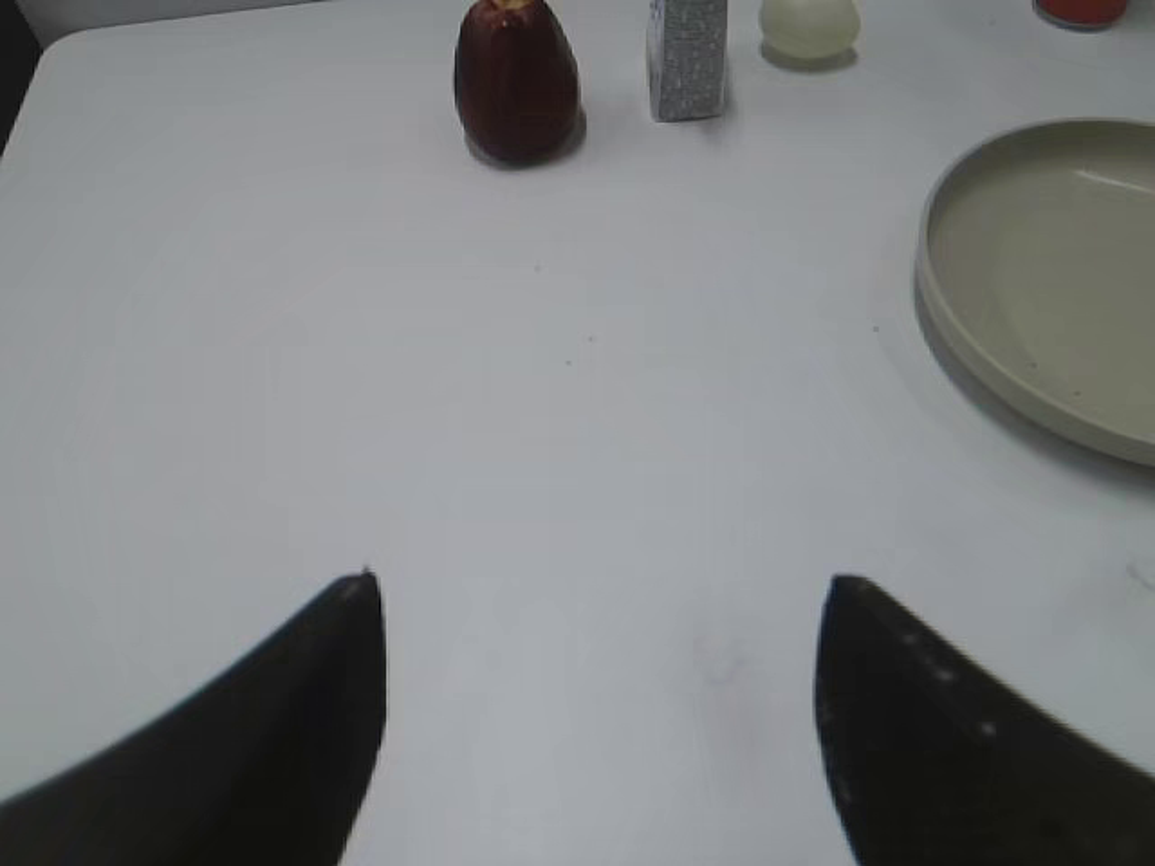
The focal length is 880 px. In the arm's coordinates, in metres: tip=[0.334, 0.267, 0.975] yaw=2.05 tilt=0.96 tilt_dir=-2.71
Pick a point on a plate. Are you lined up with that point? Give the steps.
Plate: at (1036, 235)
Spot straight below the gripper: (546, 857)
Gap right in the picture: about 0.224 m
Gap up in the picture: about 0.271 m
Picture right, in the arm's axes = (cos(yaw), sin(yaw)) = (cos(2.05), sin(2.05)) = (-0.461, 0.887)
Picture up, in the arm's axes = (-sin(yaw), cos(yaw)) = (-0.887, -0.461)
Move = gap right * picture right + gap up * picture up = 0.224 * (-0.461, 0.887) + 0.271 * (-0.887, -0.461) = (-0.344, 0.074) m
Target = tip + move = (0.334, 0.267) + (-0.344, 0.074) = (-0.010, 0.341) m
Distance to move = sqrt((-0.344)^2 + 0.074^2) = 0.352 m
Lined up (within 0.02 m)? 0.352 >= 0.02, so no
